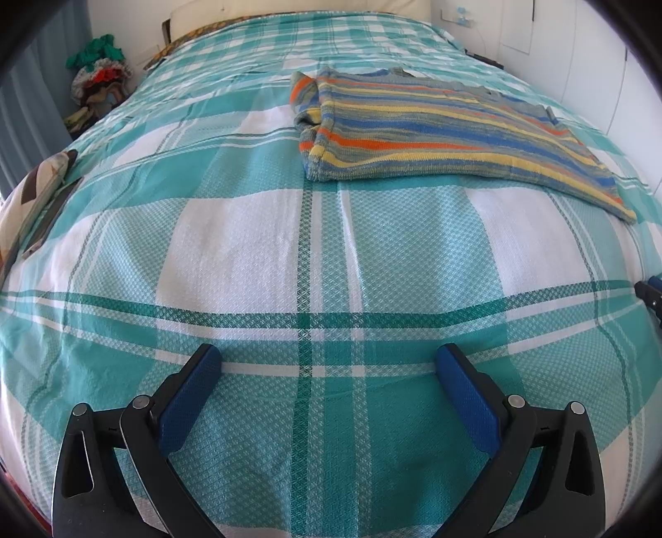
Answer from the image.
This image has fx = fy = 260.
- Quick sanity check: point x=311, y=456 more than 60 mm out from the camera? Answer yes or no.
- yes
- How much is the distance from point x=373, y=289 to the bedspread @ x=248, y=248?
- 62 mm
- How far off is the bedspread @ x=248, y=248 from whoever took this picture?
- 118 mm
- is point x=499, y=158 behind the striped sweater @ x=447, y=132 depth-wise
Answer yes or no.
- no
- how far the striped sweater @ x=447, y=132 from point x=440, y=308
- 152 mm
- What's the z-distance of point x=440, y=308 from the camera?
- 97 mm
